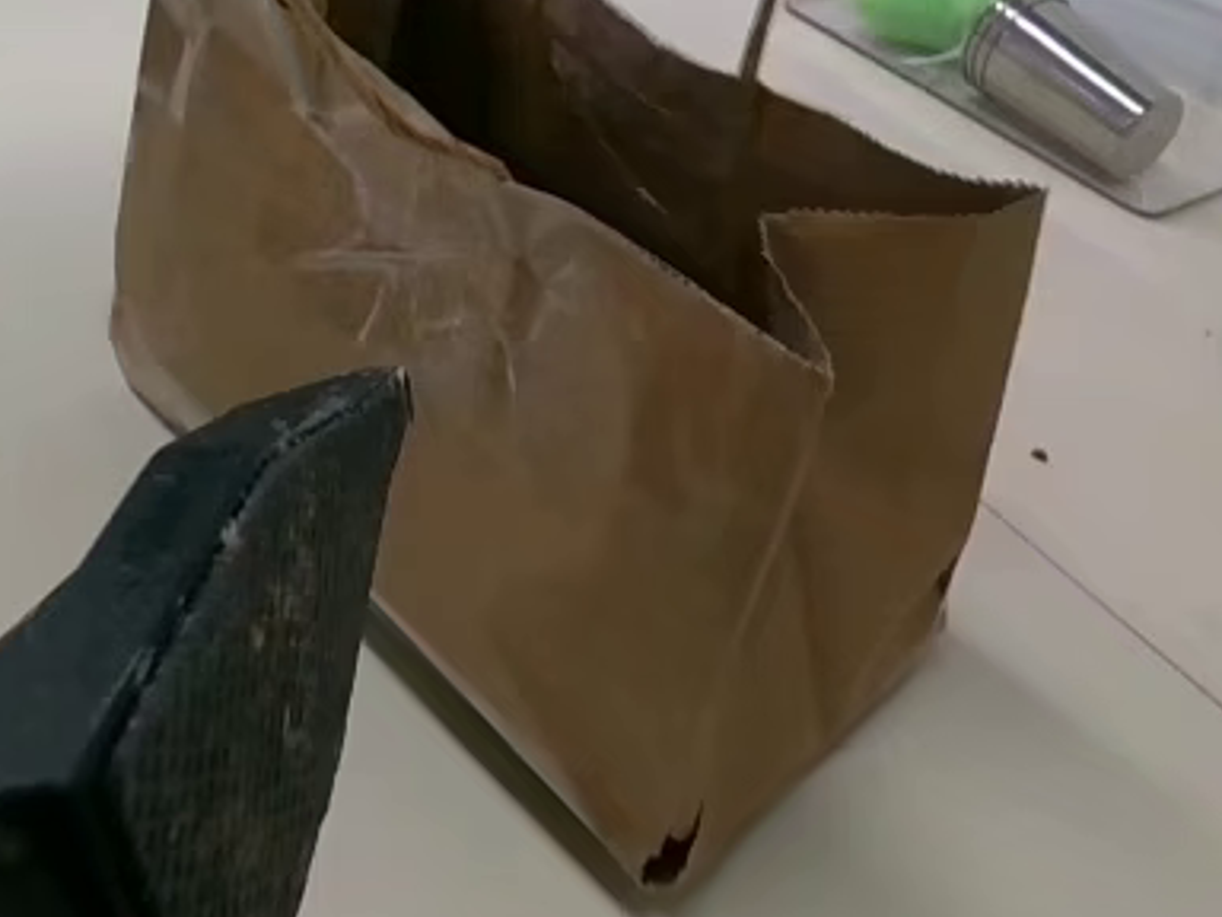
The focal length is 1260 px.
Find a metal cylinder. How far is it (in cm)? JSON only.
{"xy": [1045, 65], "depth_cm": 55.0}
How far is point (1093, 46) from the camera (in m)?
0.561
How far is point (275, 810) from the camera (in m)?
0.074
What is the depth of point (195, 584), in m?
0.066
